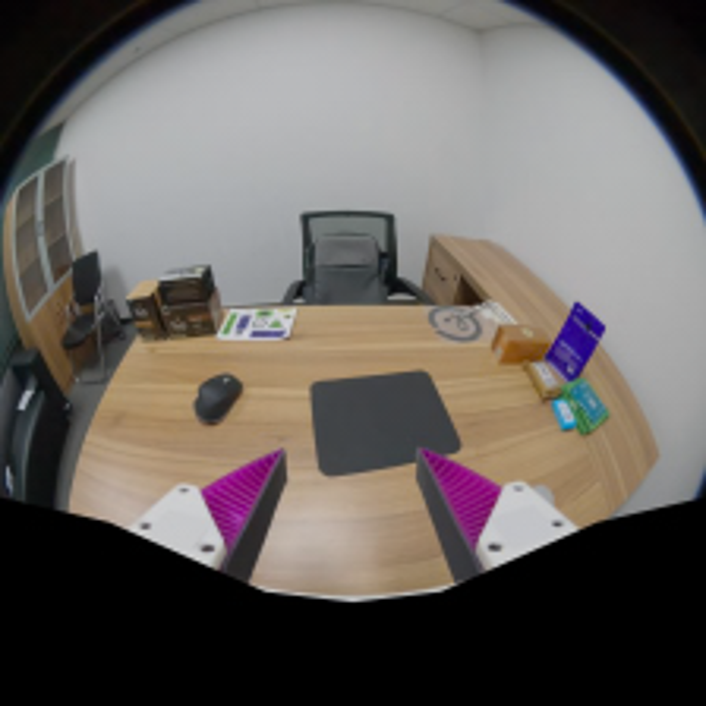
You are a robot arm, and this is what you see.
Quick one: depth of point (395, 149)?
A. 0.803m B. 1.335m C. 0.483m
B
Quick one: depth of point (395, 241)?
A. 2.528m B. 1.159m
B
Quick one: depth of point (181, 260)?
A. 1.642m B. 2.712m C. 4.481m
A
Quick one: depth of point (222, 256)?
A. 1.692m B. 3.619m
A
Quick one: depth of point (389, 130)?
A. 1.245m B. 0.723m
A
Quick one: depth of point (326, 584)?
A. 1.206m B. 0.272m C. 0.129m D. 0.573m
B
